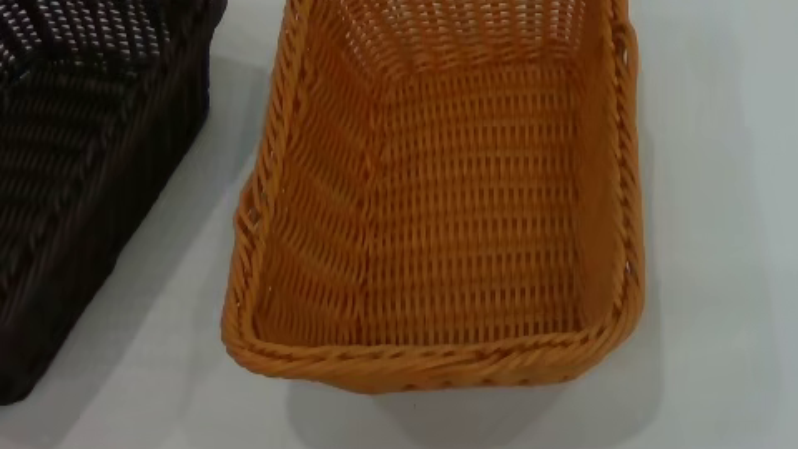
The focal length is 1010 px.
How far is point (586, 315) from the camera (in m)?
0.51
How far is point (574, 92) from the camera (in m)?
0.61
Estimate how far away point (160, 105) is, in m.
0.56
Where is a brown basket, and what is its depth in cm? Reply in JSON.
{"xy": [441, 152], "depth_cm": 60.0}
